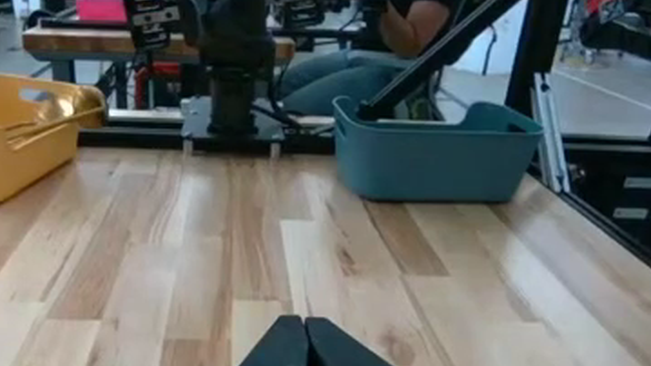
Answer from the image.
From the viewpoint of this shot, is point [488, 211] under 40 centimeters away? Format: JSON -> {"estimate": false}
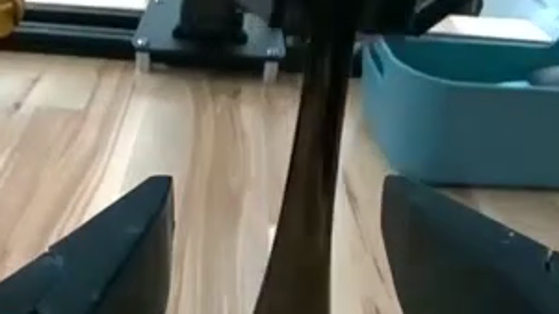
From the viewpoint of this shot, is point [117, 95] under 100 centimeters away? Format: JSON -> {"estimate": true}
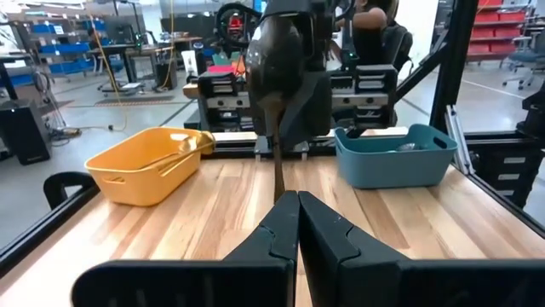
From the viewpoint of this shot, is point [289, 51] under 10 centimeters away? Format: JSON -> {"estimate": false}
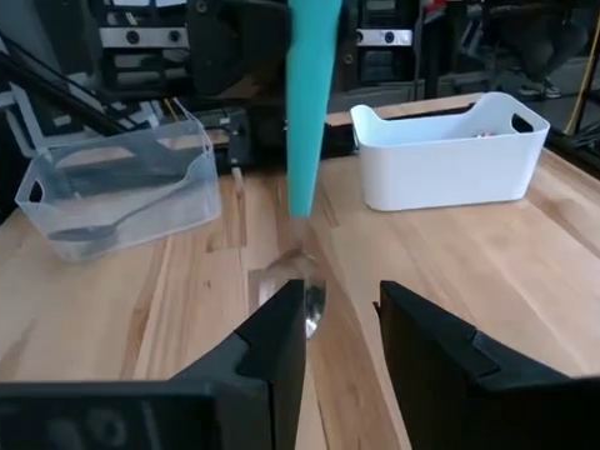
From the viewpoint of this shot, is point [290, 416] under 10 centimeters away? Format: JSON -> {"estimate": true}
